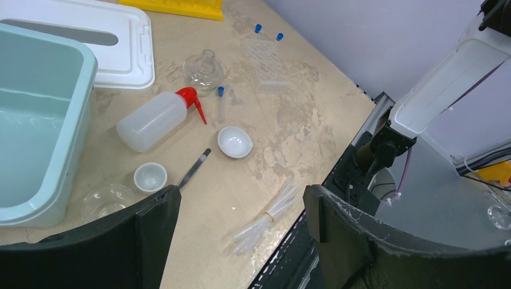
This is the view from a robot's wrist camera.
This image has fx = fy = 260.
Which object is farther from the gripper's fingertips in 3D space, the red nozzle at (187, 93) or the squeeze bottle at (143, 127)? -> the red nozzle
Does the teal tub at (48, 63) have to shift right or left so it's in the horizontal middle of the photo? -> right
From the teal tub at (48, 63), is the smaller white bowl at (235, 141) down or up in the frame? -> down
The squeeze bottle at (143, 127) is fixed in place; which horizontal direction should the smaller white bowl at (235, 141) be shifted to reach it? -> left
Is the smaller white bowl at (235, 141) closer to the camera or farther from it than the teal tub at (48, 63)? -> farther
